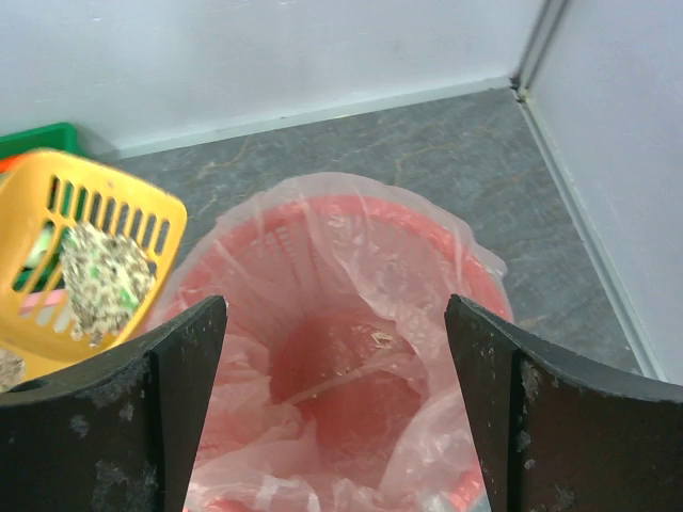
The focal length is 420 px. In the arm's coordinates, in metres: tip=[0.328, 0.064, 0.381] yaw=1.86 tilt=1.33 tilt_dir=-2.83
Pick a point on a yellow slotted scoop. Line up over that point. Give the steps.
Yellow slotted scoop: pixel (53, 189)
Where the gripper would land: (365, 408)
Gap right in the image ~ -0.160 m
Gap up in the image ~ 0.087 m
Image right, in the arm's axes = (cos(yaw), sin(yaw)) = (cos(1.86), sin(1.86)) = (-0.285, 0.958)
Image up, in the arm's axes = (-sin(yaw), cos(yaw)) = (-0.958, -0.285)
Move = gap right * image right + gap up * image up = -0.160 * (-0.285, 0.958) + 0.087 * (-0.958, -0.285) = (-0.038, -0.178) m
Target = tip + move = (0.328, 0.064) + (-0.038, -0.178) = (0.290, -0.114) m
Distance to move = sqrt((-0.038)**2 + (-0.178)**2) = 0.182 m
Already lined up (within 0.02 m)? 0.182 >= 0.02, so no
